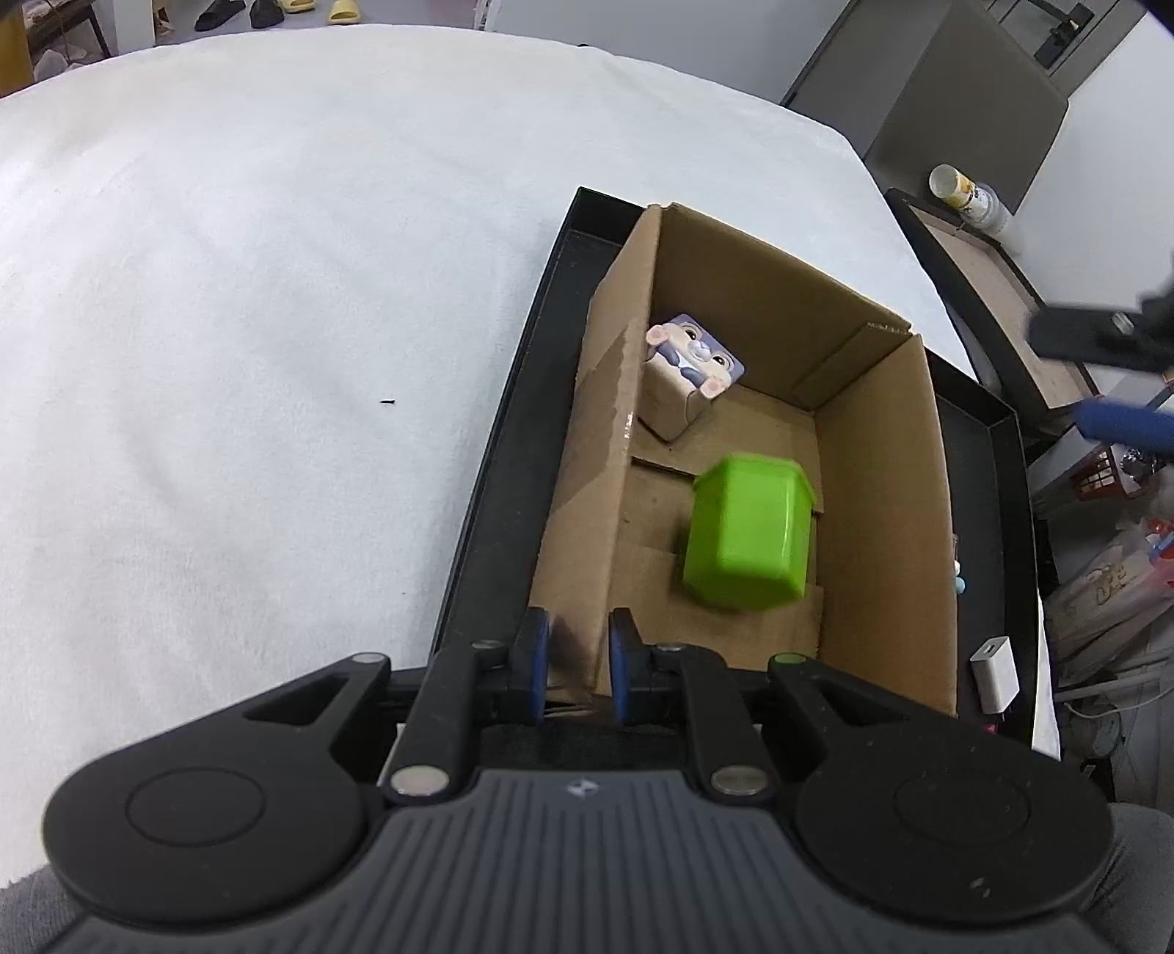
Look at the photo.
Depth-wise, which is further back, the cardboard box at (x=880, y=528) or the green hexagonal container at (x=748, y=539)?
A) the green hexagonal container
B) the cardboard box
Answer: B
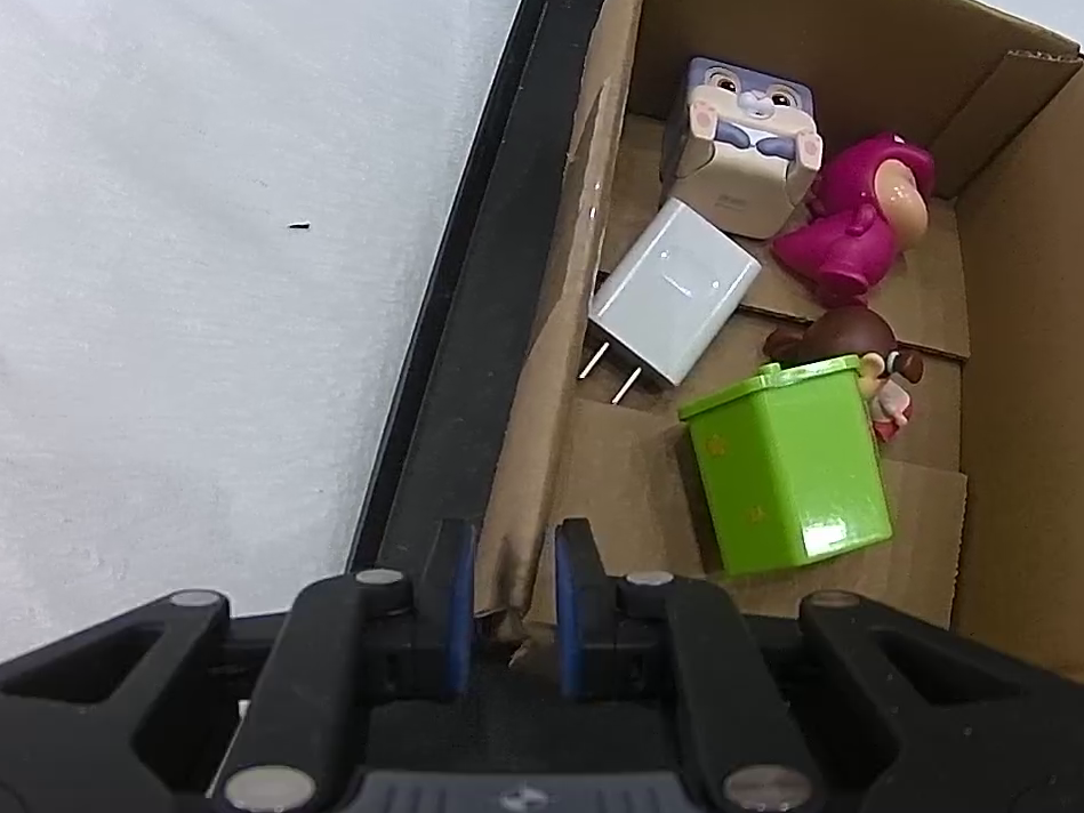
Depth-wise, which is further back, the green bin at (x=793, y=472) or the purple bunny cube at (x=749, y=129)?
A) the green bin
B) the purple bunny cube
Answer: B
